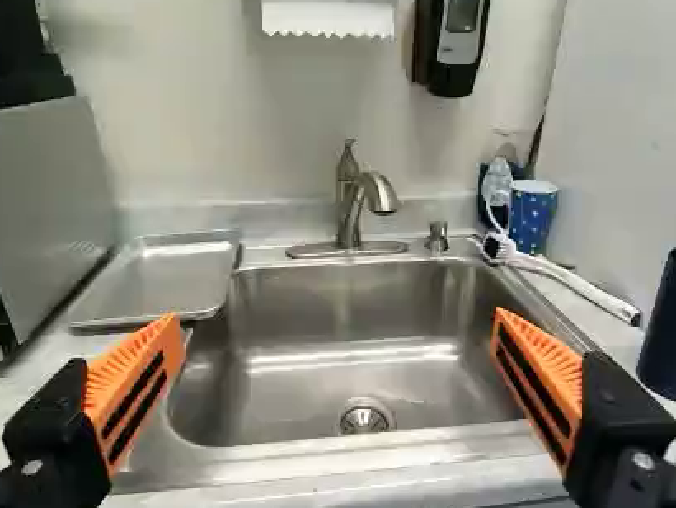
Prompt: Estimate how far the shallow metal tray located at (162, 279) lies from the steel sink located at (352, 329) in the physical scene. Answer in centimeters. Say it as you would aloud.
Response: Thirty-nine centimetres.

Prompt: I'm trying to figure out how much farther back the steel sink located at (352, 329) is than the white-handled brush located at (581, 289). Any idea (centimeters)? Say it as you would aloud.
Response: Seventeen centimetres.

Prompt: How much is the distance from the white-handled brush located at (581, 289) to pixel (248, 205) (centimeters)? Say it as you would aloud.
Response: Sixty-six centimetres.

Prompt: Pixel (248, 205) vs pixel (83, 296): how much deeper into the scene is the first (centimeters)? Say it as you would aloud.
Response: Eighteen centimetres.

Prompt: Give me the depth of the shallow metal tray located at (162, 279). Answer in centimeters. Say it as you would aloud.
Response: Seventy-three centimetres.

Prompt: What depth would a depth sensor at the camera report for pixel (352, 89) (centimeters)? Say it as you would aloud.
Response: Eighty centimetres.

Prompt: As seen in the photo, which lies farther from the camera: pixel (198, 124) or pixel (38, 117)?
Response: Pixel (198, 124).

